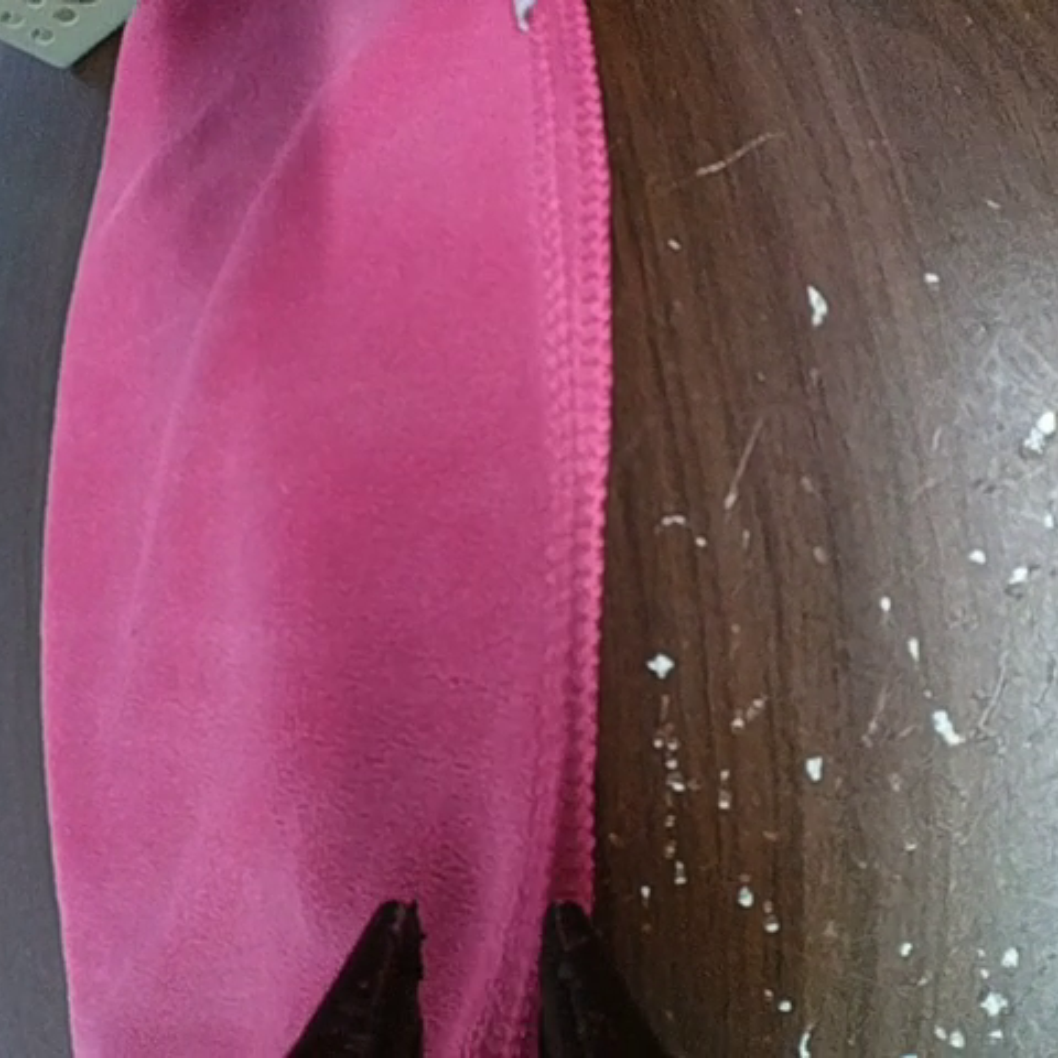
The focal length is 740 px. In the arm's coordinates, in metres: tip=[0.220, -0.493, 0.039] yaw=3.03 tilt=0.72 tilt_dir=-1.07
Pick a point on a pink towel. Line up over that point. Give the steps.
Pink towel: at (325, 574)
Spot straight below the gripper: (534, 894)
Offset right in the image ≈ -0.040 m
Offset up in the image ≈ 0.055 m
Image right, in the arm's axes = (cos(yaw), sin(yaw)) = (cos(3.03), sin(3.03)) = (-0.994, 0.111)
Image up, in the arm's axes = (-sin(yaw), cos(yaw)) = (-0.111, -0.994)
Move = offset right × image right + offset up × image up = -0.040 × (-0.994, 0.111) + 0.055 × (-0.111, -0.994) = (0.034, -0.059) m
New position = tip + move = (0.220, -0.493) + (0.034, -0.059) = (0.254, -0.552) m
Distance to move = √(0.034² + (-0.059)²) = 0.068 m
Lined up before moving (within 0.02 m)? 0.068 ≥ 0.02, so no
